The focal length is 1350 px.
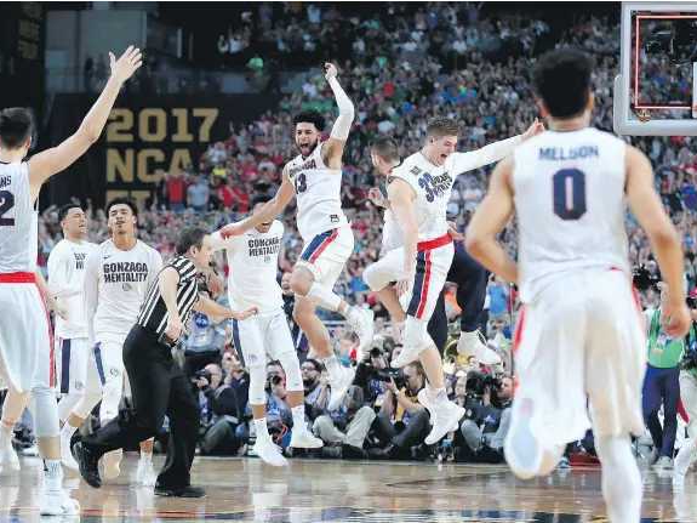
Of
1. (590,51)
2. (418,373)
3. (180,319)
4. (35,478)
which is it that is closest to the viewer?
(180,319)

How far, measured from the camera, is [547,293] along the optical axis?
21.6ft

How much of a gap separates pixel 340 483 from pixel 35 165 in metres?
5.40

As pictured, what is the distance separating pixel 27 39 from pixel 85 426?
62.4 ft

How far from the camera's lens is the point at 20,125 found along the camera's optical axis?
31.0 ft

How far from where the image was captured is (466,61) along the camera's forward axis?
3188cm

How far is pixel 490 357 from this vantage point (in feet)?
41.4

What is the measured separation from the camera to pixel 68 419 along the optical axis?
47.6 feet

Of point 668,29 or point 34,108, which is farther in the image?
point 34,108

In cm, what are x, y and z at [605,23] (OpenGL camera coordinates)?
(602, 557, -3160)

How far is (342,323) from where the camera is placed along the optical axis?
2092 cm

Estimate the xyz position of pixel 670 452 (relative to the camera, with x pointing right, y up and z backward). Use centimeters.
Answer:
(396, -234, -1656)

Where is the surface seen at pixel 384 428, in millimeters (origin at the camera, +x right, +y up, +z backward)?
(471, -2168, -17470)

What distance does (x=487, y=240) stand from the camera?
22.0 ft

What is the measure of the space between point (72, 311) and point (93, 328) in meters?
1.02

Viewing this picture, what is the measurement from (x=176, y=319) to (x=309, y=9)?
80.5 feet

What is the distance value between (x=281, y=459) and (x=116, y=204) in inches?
136

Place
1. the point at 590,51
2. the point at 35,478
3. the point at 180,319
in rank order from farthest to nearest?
the point at 590,51 → the point at 35,478 → the point at 180,319

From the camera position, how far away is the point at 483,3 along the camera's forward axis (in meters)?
33.1

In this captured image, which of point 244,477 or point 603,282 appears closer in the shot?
point 603,282

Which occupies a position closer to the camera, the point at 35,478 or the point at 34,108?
the point at 35,478

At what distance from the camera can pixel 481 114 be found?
2984 centimetres

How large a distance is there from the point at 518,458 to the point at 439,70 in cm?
2598
